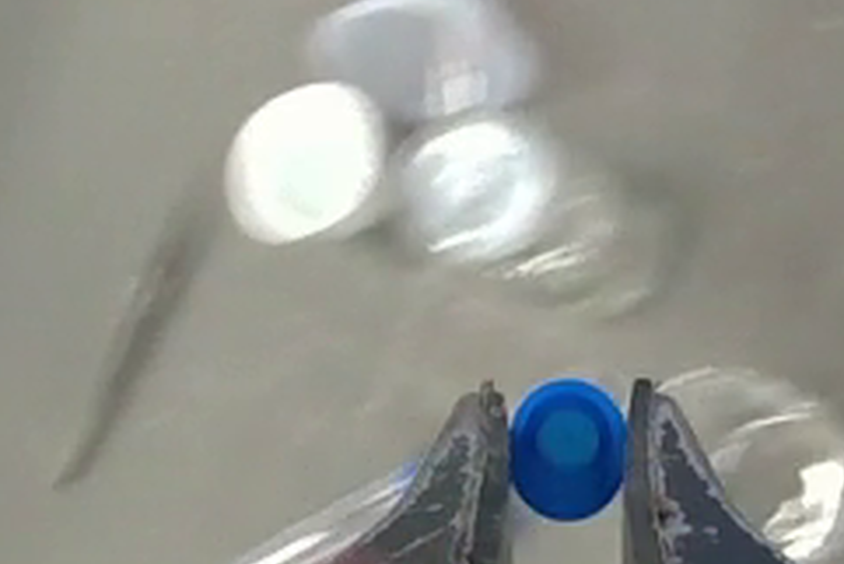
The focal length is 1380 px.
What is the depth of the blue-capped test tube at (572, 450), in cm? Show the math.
Physical size ≈ 1.0 cm
Edges: (513, 450), (625, 450)
Apparent size = 625 - 513 = 112 px
Distance = focal length × physical size / apparent size = 1380 × 1.0 / 112 = 12.3 cm
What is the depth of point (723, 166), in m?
0.41
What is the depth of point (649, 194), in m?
0.41
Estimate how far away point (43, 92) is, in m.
0.51
